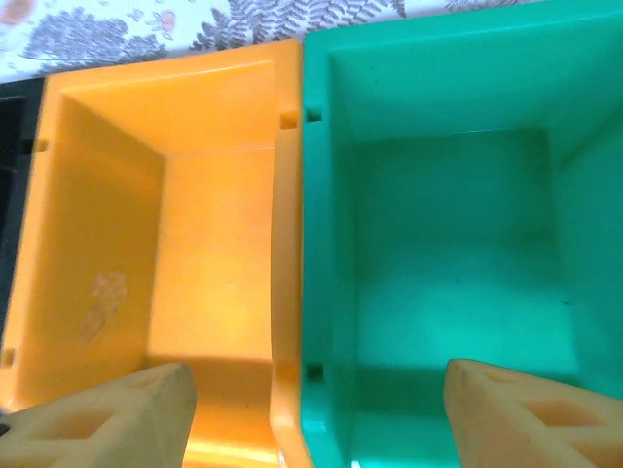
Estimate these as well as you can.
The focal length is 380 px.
If something struck the orange bin at 195,263 on its right as seen in the photo, would the orange bin at 195,263 move toward the middle or the edge of the frame?

the edge

After a left-right mirror of this image, would the part of the orange bin at 195,263 sit in the right or left half?

right

